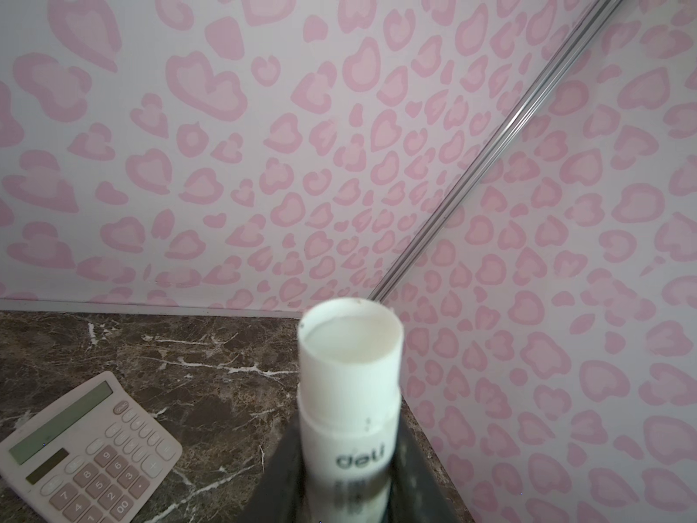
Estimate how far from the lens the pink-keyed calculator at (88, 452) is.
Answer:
It's roughly 325 mm from the lens.
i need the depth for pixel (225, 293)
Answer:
622 mm, roughly.
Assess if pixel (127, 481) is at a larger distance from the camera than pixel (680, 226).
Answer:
No.
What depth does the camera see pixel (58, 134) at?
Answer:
Estimated at 346 mm.
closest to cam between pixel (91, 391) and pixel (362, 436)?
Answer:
Pixel (362, 436) is the nearer one.
